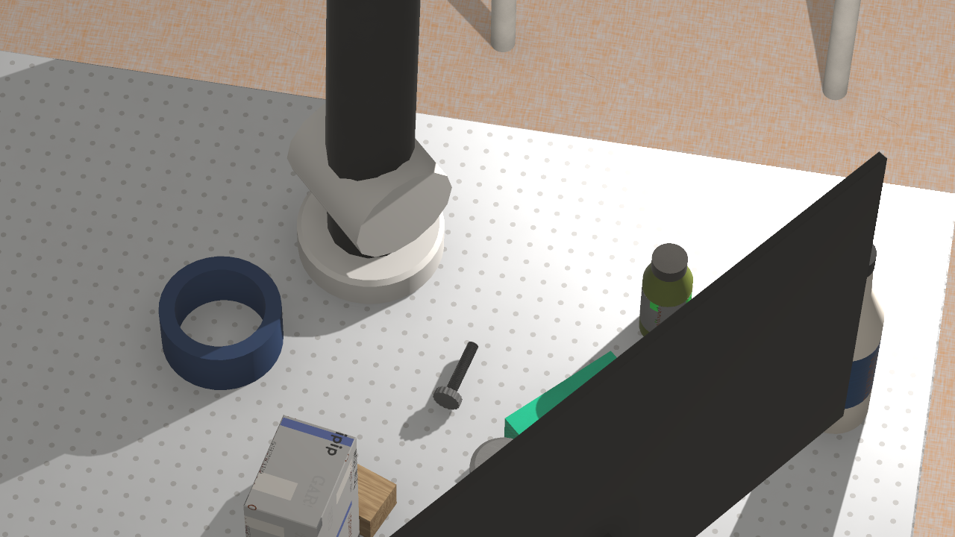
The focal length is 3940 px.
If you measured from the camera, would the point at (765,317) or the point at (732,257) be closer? The point at (765,317).
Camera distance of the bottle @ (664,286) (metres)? About 3.26 m.
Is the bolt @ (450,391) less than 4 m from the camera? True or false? True.
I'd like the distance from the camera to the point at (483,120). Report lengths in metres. About 4.42 m.
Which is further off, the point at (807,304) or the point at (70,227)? The point at (70,227).
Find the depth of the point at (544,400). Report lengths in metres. About 3.26 m.
